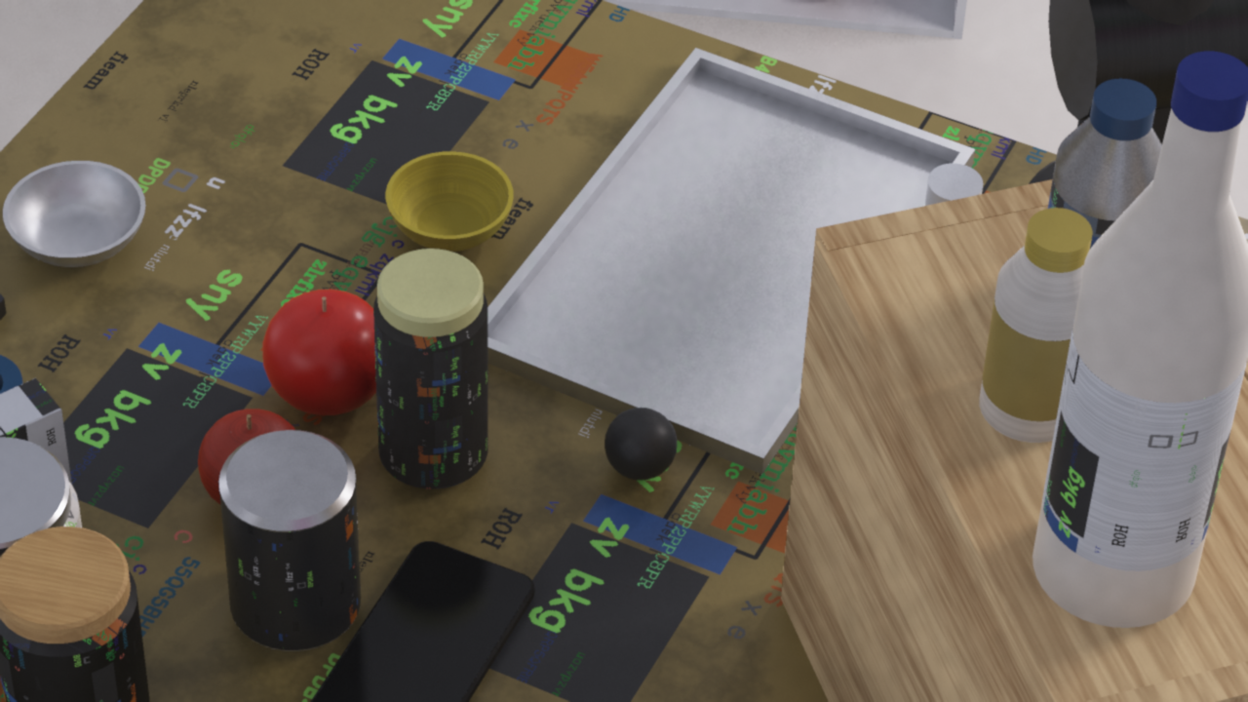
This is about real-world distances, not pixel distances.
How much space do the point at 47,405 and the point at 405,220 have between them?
307 millimetres

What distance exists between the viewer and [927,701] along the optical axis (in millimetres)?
1669

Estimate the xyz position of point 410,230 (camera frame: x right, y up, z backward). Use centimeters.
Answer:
(-13.2, 7.5, -205.6)

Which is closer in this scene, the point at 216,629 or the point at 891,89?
the point at 216,629

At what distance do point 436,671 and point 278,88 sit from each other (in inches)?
20.09

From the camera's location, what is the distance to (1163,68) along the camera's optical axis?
193.5 cm

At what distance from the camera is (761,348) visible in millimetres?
2030

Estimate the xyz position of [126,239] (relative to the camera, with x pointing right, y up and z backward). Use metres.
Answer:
(-0.307, 0.069, -2.046)

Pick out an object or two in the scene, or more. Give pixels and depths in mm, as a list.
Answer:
- ball [641, 444]: 1925 mm
- tray [706, 254]: 2086 mm

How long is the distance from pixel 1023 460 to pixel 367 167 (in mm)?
676

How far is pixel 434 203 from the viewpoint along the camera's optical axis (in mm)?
2110

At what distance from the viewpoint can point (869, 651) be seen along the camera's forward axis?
174.9 cm

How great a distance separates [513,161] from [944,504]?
25.14 inches

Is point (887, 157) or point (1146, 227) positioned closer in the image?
point (1146, 227)

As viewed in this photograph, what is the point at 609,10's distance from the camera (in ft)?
7.396

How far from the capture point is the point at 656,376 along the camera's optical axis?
6.595 feet

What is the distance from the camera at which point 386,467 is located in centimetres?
194.5

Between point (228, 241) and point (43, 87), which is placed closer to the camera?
point (228, 241)
